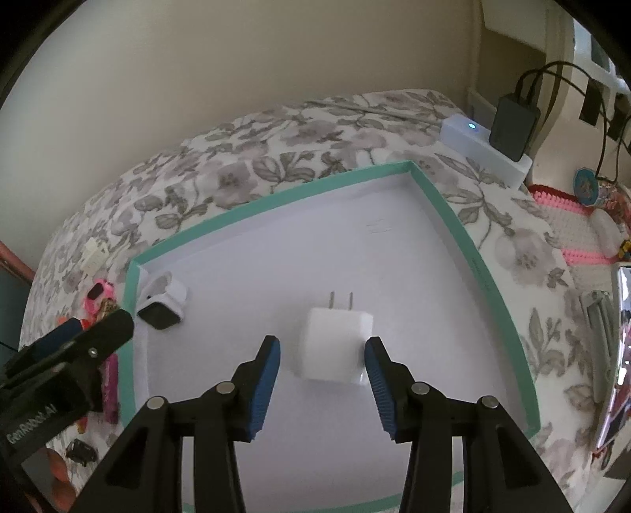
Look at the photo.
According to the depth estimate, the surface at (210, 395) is 0.071m from the camera.
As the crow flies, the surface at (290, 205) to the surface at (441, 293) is 0.141m.
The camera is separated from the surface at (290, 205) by 0.201m.
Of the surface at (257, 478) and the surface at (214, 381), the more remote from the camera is the surface at (214, 381).
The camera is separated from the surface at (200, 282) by 0.199m.
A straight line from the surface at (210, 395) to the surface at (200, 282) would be 0.151m long.
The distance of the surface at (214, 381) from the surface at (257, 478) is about 0.080m.
